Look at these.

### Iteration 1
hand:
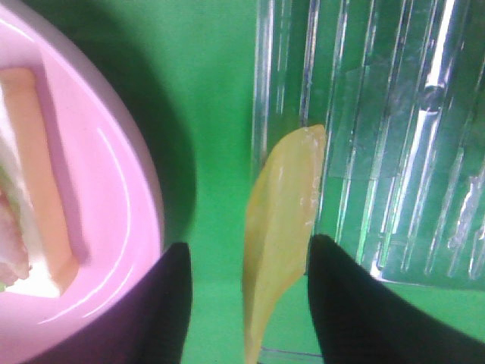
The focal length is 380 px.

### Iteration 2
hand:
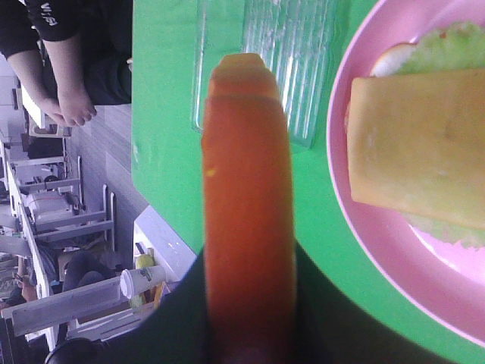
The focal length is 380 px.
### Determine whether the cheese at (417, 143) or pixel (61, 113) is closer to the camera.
The cheese at (417, 143).

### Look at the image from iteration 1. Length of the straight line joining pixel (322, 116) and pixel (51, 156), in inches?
4.8 inches.

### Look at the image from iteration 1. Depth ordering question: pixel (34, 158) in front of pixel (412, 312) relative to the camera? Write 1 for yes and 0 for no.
0

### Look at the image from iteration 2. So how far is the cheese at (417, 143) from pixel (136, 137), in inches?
21.0 inches.

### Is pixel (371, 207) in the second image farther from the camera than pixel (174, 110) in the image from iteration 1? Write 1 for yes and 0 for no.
1

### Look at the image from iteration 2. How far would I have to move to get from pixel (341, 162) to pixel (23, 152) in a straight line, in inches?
154.6 inches.

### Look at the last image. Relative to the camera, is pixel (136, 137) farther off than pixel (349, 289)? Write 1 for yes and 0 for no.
1

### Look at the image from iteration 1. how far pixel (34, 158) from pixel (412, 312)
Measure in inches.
6.1 inches.

